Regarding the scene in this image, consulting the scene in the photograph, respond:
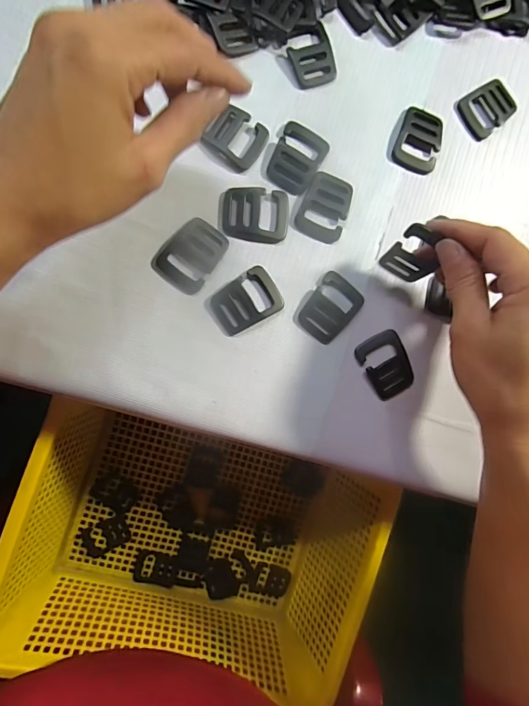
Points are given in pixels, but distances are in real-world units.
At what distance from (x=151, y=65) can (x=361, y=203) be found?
0.534 feet

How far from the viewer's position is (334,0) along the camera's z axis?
0.867 ft

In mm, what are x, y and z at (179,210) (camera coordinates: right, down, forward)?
(-54, -90, 249)

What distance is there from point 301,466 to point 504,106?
0.368m

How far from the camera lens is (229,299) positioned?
0.254 metres

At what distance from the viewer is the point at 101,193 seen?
0.165m

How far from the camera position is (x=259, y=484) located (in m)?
0.429

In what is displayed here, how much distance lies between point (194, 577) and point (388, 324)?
342 millimetres

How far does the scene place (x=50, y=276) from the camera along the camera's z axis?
0.774 feet

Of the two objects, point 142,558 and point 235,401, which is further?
point 142,558

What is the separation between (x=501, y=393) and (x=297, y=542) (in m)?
0.324

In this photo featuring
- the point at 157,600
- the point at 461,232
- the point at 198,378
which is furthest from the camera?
the point at 157,600

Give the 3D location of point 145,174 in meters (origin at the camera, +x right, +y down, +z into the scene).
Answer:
(-0.052, -0.078, 0.172)

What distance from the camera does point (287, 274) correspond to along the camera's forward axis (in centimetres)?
26.3

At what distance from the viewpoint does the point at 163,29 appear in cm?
15.8

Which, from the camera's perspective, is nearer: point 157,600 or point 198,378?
point 198,378

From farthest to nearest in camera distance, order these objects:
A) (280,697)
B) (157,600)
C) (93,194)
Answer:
(157,600), (280,697), (93,194)

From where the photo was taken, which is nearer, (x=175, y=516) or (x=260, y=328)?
(x=260, y=328)

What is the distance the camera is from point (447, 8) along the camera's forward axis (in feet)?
0.911

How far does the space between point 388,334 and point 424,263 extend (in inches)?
2.08

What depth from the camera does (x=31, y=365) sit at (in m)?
0.240

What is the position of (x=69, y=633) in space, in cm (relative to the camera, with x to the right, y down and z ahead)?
(-16.7, 24.0, 33.5)

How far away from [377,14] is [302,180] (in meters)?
0.130
